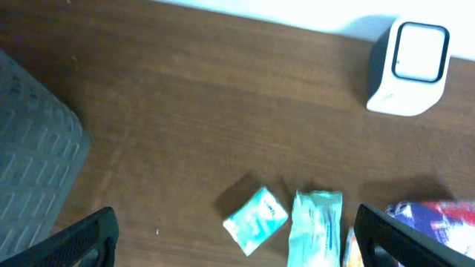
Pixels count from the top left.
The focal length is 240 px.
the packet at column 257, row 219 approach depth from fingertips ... 6 inches
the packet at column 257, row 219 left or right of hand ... right
